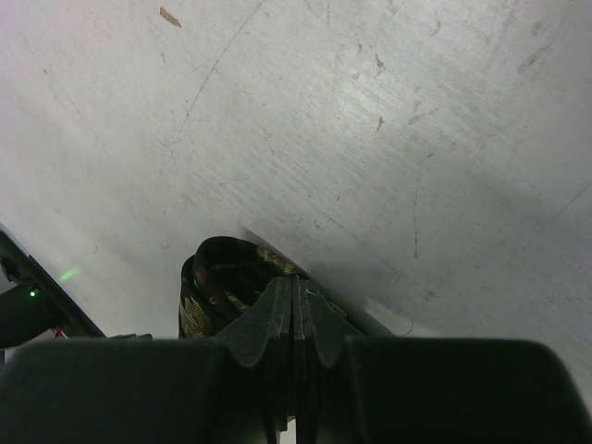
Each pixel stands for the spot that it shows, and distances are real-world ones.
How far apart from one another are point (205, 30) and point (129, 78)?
6.0 centimetres

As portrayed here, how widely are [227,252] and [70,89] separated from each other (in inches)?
5.63

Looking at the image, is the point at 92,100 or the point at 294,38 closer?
the point at 294,38

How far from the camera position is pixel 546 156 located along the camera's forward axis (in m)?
0.09

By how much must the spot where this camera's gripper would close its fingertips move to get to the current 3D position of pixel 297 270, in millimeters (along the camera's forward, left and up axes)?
(12, -4, -3)

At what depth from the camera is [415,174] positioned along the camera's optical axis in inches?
4.52

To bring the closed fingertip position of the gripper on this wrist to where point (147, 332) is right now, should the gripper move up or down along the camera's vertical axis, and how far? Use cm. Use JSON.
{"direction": "down", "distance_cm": 7.7}

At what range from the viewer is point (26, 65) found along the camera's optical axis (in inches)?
8.88

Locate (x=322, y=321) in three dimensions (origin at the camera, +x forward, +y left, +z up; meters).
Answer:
(0.090, -0.007, -0.025)

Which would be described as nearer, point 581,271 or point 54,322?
point 581,271

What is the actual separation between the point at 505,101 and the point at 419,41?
0.091 feet

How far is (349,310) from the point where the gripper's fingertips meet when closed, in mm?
35

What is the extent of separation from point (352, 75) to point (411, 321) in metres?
0.09

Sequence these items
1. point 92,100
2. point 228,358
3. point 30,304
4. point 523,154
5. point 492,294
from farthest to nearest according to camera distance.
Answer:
point 30,304, point 92,100, point 492,294, point 523,154, point 228,358

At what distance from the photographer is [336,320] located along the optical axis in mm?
91

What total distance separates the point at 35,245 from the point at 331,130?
398 millimetres

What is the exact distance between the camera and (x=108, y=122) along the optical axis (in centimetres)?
20.1

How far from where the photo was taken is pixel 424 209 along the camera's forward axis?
118mm

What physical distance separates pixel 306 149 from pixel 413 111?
0.04m

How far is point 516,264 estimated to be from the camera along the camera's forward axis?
0.11m

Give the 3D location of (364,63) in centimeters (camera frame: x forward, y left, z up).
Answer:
(10.9, -2.1, 4.7)

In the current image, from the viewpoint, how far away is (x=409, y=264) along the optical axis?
0.429ft

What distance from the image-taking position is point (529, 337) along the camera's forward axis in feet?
0.38

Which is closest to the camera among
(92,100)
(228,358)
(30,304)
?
(228,358)

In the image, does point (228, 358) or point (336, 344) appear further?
point (336, 344)

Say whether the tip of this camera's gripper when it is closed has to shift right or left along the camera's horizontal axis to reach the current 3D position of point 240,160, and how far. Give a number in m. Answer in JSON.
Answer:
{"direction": "left", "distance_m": 0.020}

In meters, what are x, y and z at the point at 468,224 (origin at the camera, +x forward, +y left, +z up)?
(0.112, -0.054, -0.001)
